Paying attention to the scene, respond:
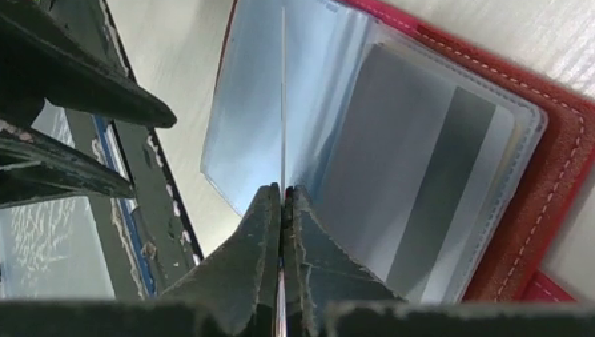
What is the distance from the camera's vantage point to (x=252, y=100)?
219 millimetres

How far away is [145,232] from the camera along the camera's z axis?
1.122 feet

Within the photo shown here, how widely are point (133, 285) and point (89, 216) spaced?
0.296 ft

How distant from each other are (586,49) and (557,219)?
0.125 feet

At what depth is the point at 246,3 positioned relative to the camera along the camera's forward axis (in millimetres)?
216

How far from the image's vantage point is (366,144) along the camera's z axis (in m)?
0.17

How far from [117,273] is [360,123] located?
0.25 meters

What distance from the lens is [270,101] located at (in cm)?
20.9

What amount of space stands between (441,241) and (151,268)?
224 mm

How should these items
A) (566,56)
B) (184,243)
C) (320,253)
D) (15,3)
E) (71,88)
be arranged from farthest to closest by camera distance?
(184,243) → (71,88) → (15,3) → (566,56) → (320,253)

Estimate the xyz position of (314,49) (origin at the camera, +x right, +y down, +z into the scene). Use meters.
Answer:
(0.006, -0.040, 0.190)

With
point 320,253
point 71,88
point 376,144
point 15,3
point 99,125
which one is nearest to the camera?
point 320,253

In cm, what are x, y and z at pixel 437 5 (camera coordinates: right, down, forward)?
(3.9, -4.5, 15.7)

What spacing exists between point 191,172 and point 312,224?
7.27 inches

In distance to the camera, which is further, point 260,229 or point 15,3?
point 15,3

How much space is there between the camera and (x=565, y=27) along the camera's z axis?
129 millimetres

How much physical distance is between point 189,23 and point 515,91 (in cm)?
18.8

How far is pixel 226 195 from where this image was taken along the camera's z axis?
0.24m

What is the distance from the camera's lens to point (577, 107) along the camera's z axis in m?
0.13

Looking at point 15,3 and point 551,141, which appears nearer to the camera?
point 551,141

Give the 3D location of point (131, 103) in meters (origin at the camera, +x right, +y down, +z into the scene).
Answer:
(-0.067, -0.027, 0.231)

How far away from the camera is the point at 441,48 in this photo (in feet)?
0.51

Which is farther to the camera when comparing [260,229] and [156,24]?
[156,24]
